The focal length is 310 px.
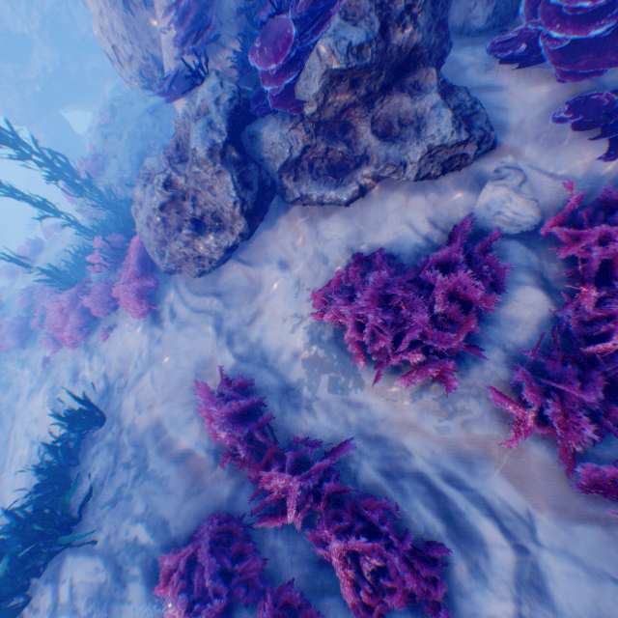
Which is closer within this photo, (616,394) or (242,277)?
(616,394)

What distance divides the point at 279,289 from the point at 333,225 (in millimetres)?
1518

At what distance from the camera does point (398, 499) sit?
371 centimetres

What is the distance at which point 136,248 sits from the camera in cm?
830

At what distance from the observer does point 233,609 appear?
3.84m

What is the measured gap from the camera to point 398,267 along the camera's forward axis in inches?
177

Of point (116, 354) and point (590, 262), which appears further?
point (116, 354)

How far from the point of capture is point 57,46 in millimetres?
18953

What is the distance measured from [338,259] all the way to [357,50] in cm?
267

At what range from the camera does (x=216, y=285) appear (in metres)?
6.59

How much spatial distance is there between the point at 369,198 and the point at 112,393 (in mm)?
6992

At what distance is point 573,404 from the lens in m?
3.53

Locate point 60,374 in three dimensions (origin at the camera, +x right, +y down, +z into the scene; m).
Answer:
(-7.37, 1.93, 9.16)

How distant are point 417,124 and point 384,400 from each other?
3719 mm

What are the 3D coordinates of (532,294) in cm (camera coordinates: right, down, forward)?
(284, -18, 392)

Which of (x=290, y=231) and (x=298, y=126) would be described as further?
(x=290, y=231)

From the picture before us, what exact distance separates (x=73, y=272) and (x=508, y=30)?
14.1 metres

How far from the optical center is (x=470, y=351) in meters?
3.79

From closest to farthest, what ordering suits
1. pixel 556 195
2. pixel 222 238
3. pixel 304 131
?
pixel 556 195 → pixel 304 131 → pixel 222 238

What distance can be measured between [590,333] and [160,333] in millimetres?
7249

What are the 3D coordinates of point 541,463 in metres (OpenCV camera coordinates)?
(2.51, 1.67, 3.33)

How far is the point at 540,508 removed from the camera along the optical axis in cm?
316

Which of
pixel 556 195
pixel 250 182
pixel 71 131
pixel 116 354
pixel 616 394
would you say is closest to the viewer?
pixel 616 394
